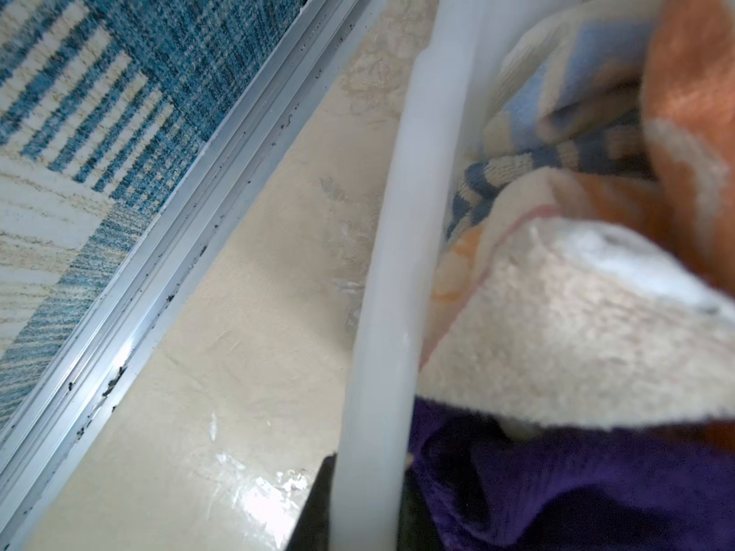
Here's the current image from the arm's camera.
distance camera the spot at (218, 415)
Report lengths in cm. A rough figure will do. 18 centimetres, roughly.
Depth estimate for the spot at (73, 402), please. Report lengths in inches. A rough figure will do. Depth: 9 inches.
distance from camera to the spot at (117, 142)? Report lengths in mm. Roughly 179 millimetres.
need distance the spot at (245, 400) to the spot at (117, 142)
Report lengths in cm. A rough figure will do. My estimate is 16 centimetres.
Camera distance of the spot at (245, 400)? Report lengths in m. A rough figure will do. It's roughly 0.18 metres from the lens.
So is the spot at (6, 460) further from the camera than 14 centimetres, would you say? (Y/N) Y
